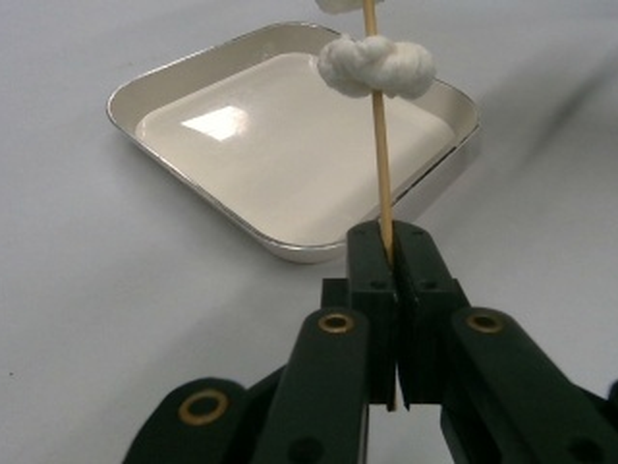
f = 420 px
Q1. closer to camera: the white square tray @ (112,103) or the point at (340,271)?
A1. The point at (340,271) is nearer the lens.

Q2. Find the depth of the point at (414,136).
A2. 0.230 metres.

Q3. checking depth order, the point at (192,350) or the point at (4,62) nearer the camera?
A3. It's the point at (192,350).

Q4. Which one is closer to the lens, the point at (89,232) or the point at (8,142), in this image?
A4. The point at (89,232), I think.

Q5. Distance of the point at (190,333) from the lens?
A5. 0.153 metres from the camera.

